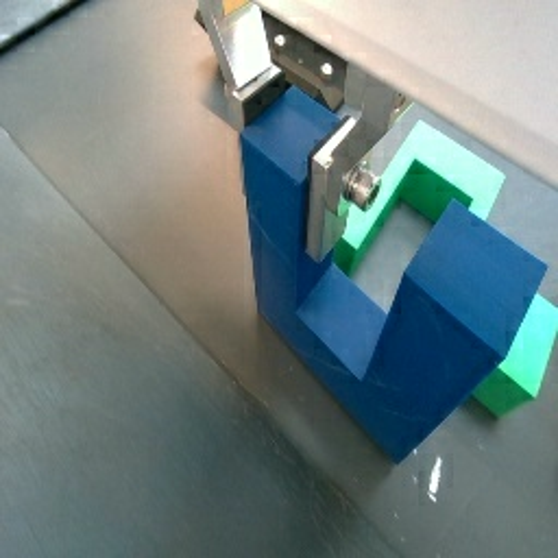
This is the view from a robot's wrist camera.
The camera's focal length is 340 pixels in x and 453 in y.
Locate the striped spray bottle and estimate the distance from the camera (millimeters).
I can't tell, because I don't see any striped spray bottle.
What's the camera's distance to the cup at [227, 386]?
I can't spot any cup.
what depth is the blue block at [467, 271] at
about 96 mm
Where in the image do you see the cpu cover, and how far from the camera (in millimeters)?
I'd need a view that shows the cpu cover, and this one doesn't.
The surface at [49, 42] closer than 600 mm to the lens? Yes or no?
yes
